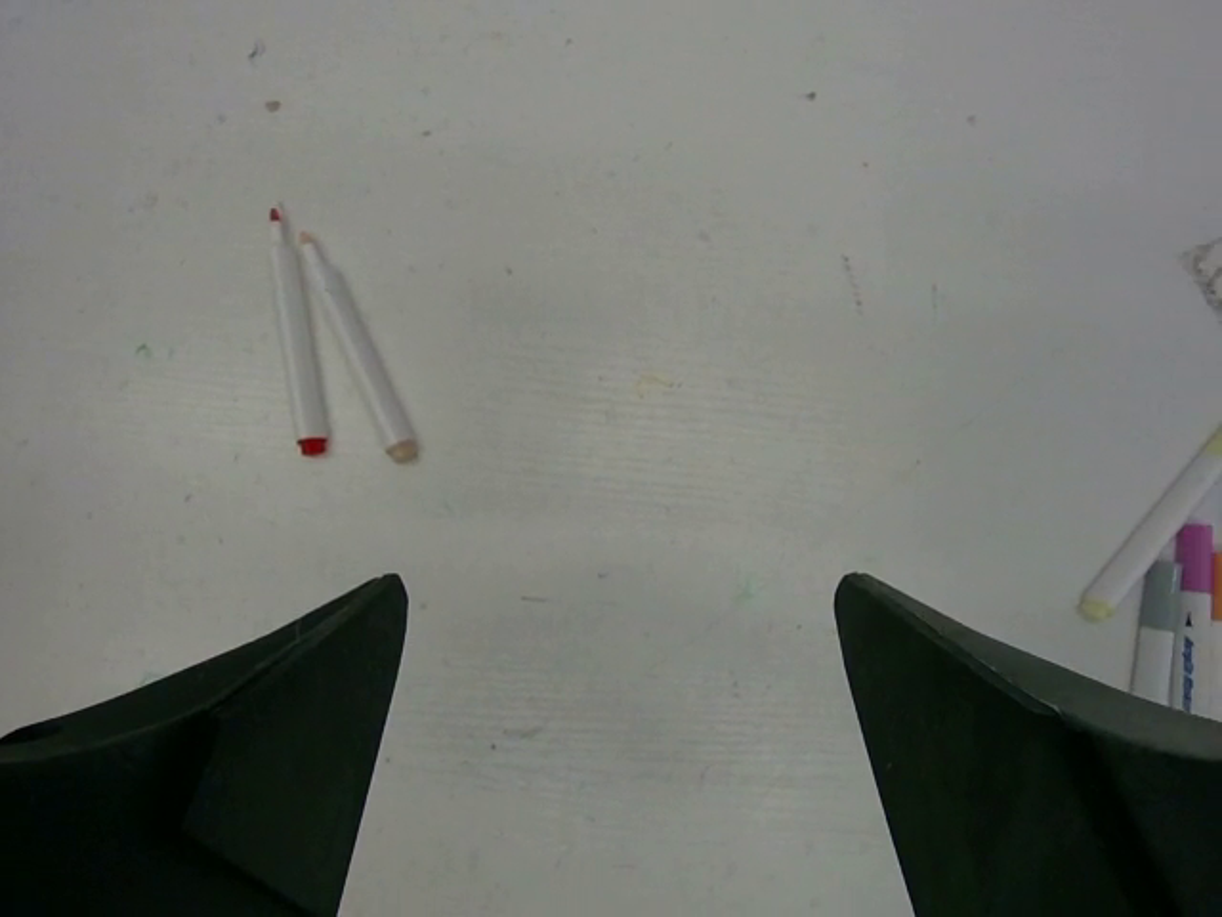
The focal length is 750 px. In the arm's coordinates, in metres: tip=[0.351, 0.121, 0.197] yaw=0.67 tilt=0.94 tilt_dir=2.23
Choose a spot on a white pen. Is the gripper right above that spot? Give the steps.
White pen: at (375, 386)
Where the gripper would land: (621, 538)
Offset right in the picture ≈ -0.107 m
Offset up in the picture ≈ 0.066 m
Picture right, in the arm's axes = (cos(yaw), sin(yaw)) = (cos(0.67), sin(0.67)) = (0.784, 0.621)
Picture up, in the arm's axes = (-sin(yaw), cos(yaw)) = (-0.621, 0.784)
Move = offset right × picture right + offset up × picture up = -0.107 × (0.784, 0.621) + 0.066 × (-0.621, 0.784) = (-0.125, -0.015) m
New position = tip + move = (0.351, 0.121) + (-0.125, -0.015) = (0.226, 0.106) m
Length of the move = √((-0.125)² + (-0.015)²) = 0.126 m
Lined up (within 0.02 m)? 0.126 ≥ 0.02, so no
